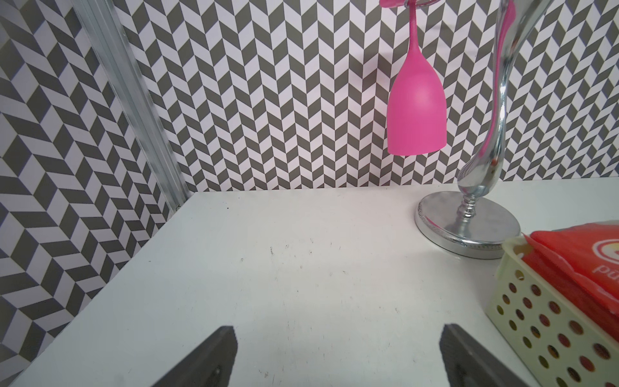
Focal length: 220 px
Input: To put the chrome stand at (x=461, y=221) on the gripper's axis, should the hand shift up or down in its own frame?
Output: down
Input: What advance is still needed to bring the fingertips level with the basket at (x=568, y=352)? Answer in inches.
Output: about 1.3 inches
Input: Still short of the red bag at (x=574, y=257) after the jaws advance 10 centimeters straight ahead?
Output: no
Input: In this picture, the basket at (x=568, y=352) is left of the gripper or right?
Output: right
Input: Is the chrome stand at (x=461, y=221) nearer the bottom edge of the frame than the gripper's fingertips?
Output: no
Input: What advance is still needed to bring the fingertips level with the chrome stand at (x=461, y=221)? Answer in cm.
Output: about 22.4 centimeters
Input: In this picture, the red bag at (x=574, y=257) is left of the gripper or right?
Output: right
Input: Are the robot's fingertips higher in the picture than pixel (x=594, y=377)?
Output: yes
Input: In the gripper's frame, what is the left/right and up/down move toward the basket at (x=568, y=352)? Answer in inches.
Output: right by 6.9 inches, down by 2.8 inches
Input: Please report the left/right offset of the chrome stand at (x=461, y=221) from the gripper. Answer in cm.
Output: right by 20.1 centimeters
